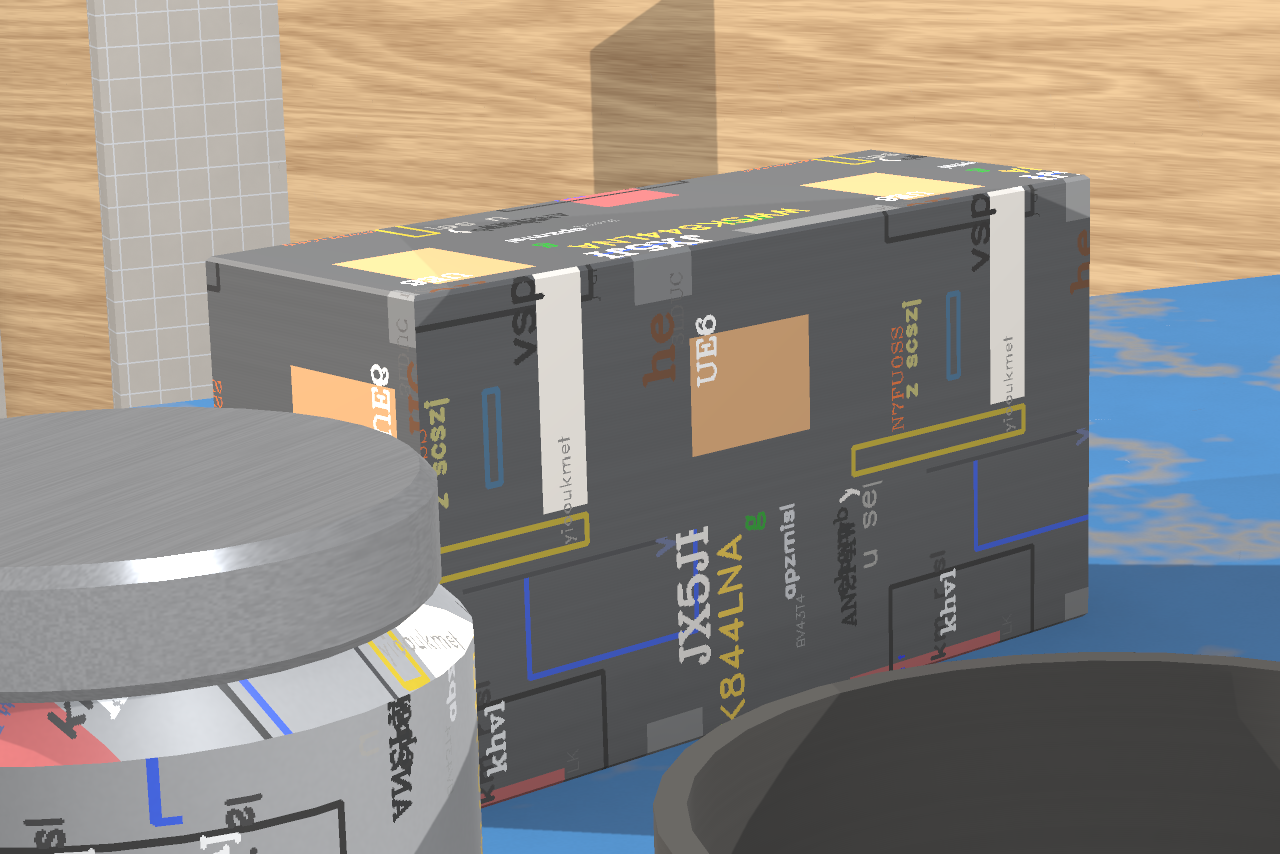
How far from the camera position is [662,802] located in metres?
0.279

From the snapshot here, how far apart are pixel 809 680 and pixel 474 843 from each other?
0.241 meters

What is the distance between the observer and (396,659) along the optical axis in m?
0.347

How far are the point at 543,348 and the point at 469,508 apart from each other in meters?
0.031

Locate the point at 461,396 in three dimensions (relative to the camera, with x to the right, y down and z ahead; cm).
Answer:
(-3.0, -0.5, 53.3)

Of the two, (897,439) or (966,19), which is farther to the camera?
(966,19)

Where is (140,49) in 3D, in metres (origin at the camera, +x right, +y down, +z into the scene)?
(-0.509, -0.384, 3.183)

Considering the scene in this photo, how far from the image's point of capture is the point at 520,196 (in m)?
4.240

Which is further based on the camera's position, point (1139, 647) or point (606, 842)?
point (1139, 647)

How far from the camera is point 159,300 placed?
10.638 feet

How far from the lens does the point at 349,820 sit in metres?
0.339

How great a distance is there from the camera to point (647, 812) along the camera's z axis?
54.7 centimetres

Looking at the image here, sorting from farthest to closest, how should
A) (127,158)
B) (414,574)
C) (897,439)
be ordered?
(127,158) > (897,439) > (414,574)

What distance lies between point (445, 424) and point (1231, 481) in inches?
11.51

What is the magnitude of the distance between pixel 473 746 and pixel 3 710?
61 mm

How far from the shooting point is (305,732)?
1.094ft

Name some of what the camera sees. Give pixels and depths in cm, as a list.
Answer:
- box [708,430]: 57.3 cm

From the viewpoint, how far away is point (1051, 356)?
0.634 metres
